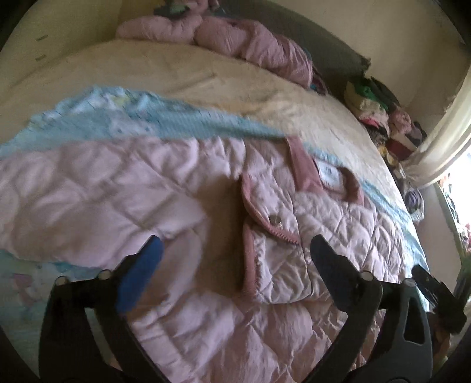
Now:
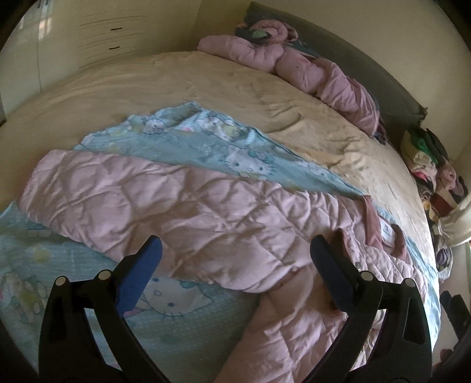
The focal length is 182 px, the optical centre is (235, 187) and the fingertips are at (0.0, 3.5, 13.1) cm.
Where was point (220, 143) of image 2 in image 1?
[103, 114]
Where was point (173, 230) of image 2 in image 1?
[39, 210]
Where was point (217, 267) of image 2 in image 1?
[63, 240]
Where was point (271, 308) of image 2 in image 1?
[146, 293]
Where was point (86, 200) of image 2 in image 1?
out of view
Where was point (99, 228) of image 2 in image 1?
out of view
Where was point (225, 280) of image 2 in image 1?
[69, 254]
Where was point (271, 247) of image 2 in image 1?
[126, 210]
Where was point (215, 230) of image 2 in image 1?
[70, 201]
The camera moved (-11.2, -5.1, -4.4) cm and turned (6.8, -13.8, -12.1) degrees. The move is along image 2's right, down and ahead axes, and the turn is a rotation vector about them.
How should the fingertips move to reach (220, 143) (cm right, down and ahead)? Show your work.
Match in image 1: (103, 114)
Lens distortion: too large to triangulate
Depth by eye ≈ 34.7 cm
Right of the camera ≈ -2.9 cm
Down from the camera ≈ -8.7 cm
From the fingertips = (right, down, depth) − fingertips = (-2.9, -8.7, 34.7) − (0.0, 3.5, 13.1) = (-2.9, -12.2, 21.6) cm
Between the fingers? no
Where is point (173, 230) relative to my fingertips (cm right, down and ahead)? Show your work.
Match in image 1: (39, 210)
Lens distortion: too large to triangulate
Depth by eye ≈ 19.2 cm
Right of the camera ≈ -7.0 cm
Down from the camera ≈ 4.8 cm
From the fingertips = (right, down, depth) − fingertips = (-7.0, 4.8, 19.2) − (0.0, 3.5, 13.1) = (-7.0, 1.3, 6.1) cm
Between the fingers? no
